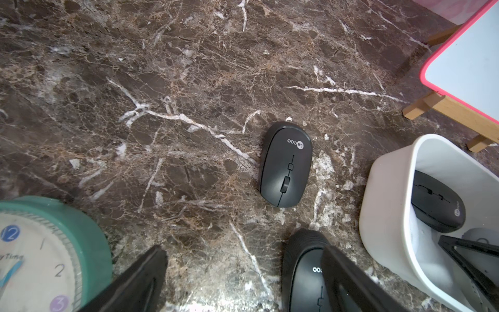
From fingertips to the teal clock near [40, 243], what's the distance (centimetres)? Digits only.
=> 14.7
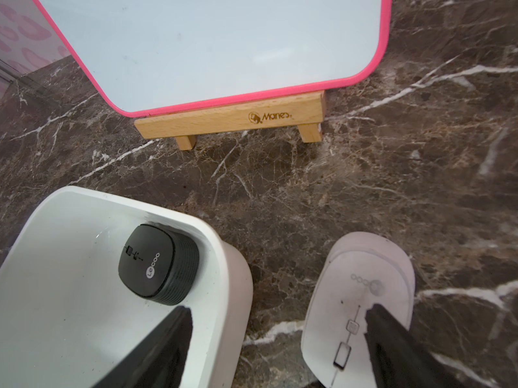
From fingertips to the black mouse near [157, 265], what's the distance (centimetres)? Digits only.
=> 14.0
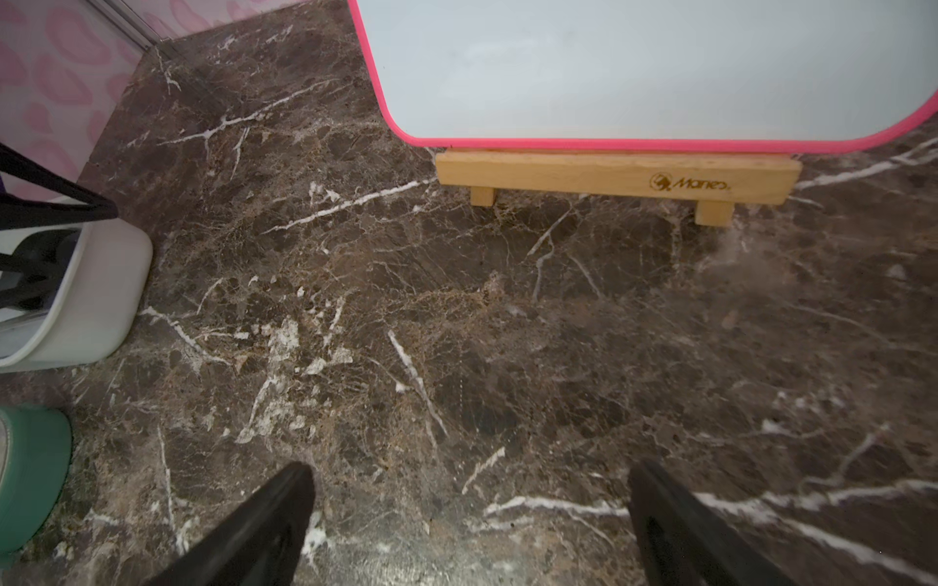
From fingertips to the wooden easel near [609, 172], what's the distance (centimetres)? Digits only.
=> 16.5
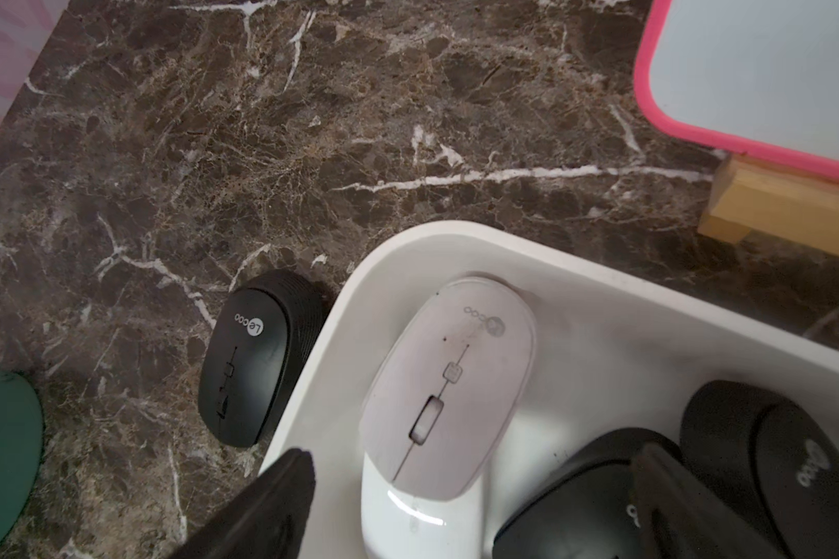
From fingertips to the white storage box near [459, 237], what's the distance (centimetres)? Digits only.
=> 8.0
